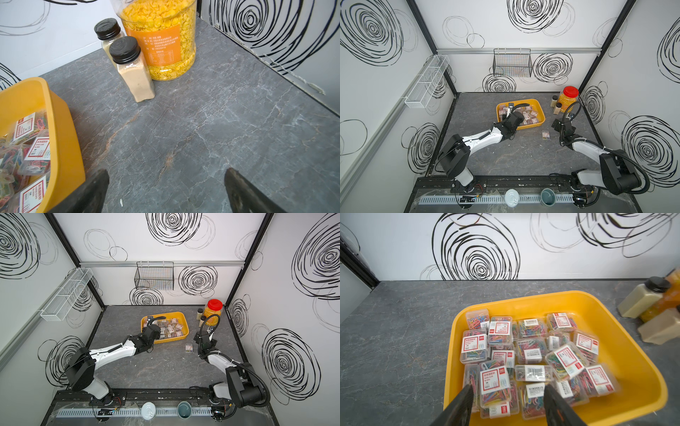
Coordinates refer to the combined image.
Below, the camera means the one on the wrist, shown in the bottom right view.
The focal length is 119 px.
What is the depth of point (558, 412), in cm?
6.8
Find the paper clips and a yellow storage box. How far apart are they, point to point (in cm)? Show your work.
Paper clips: at (531, 349), depth ≈ 26.5 cm
Yellow storage box: at (597, 308), depth ≈ 29.1 cm
Difference across the image ≈ 18.9 cm
Depth difference = 29.1 − 26.5 = 2.6 cm
Straight-line distance = √(difference across the image² + depth difference²) = √(18.9² + 2.6²) = 19.1 cm
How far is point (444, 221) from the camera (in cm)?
36.0
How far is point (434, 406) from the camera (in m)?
0.233
